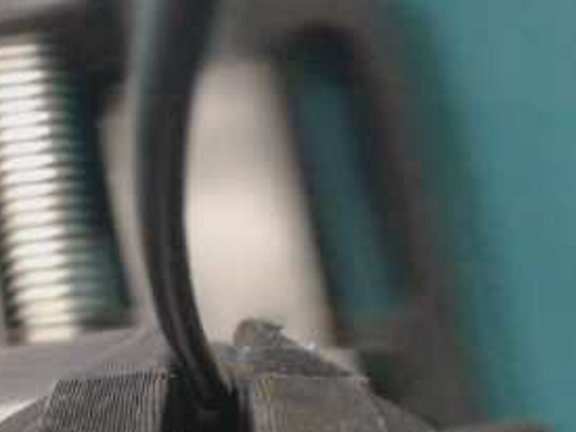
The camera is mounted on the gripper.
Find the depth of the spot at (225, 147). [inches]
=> 11.2
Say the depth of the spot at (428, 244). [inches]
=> 11.8
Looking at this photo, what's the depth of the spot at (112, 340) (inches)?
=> 9.8
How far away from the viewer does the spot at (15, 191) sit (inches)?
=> 10.5
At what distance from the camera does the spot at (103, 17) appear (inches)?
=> 10.9
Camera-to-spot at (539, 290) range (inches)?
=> 12.1
